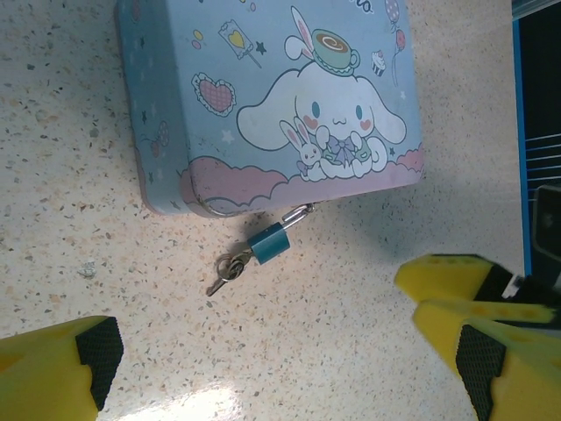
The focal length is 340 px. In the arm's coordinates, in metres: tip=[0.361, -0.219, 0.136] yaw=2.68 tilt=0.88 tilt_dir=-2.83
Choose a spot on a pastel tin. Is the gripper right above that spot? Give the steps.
Pastel tin: pixel (263, 88)
Spot straight below the gripper: (141, 288)
Error right in the image ≈ 0.027 m
Error up in the image ≈ 0.095 m
Image right, in the arm's axes = (cos(yaw), sin(yaw)) = (cos(2.68), sin(2.68)) = (-0.895, 0.445)
Image up, in the arm's axes = (-sin(yaw), cos(yaw)) = (-0.445, -0.895)
Move = error right × image right + error up × image up = 0.027 × (-0.895, 0.445) + 0.095 × (-0.445, -0.895) = (-0.066, -0.073) m
Goal = tip + move = (0.361, -0.219) + (-0.066, -0.073) = (0.295, -0.292) m
Distance to move = √((-0.066)² + (-0.073)²) = 0.098 m
Lined up (within 0.02 m)? 0.098 ≥ 0.02, so no
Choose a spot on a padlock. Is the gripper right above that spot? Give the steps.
Padlock: pixel (267, 243)
Spot straight below the gripper: (141, 288)
Error right in the image ≈ 0.075 m
Error up in the image ≈ 0.025 m
Image right, in the arm's axes = (cos(yaw), sin(yaw)) = (cos(2.68), sin(2.68)) = (-0.895, 0.445)
Image up, in the arm's axes = (-sin(yaw), cos(yaw)) = (-0.445, -0.895)
Move = error right × image right + error up × image up = 0.075 × (-0.895, 0.445) + 0.025 × (-0.445, -0.895) = (-0.078, 0.011) m
Goal = tip + move = (0.361, -0.219) + (-0.078, 0.011) = (0.283, -0.208) m
Distance to move = √((-0.078)² + 0.011²) = 0.079 m
Lined up (within 0.02 m)? 0.079 ≥ 0.02, so no
